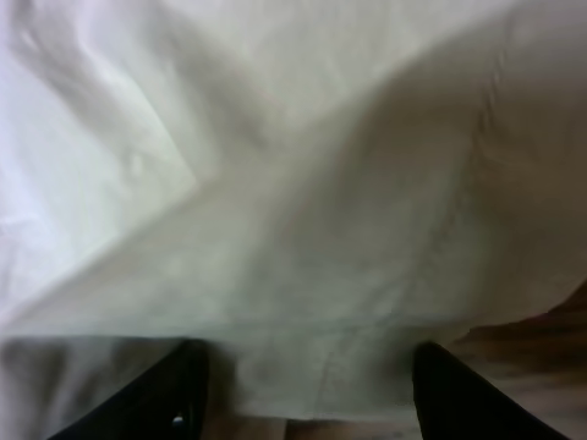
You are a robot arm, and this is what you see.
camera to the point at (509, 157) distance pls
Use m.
0.102 metres.
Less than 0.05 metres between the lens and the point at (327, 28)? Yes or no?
No.
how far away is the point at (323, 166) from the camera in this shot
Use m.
0.123 metres.
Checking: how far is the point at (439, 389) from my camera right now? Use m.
0.076 metres.
